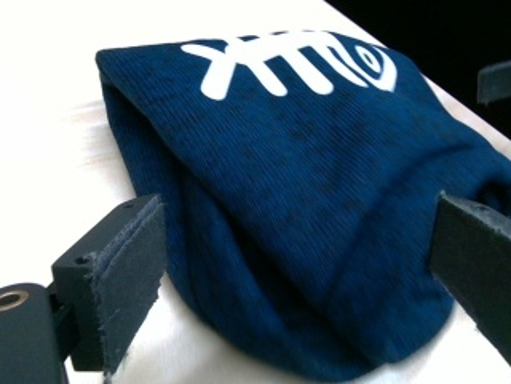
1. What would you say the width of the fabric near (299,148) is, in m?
That'd be about 0.17 metres.
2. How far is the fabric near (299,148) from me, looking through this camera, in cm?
Approximately 14 centimetres.
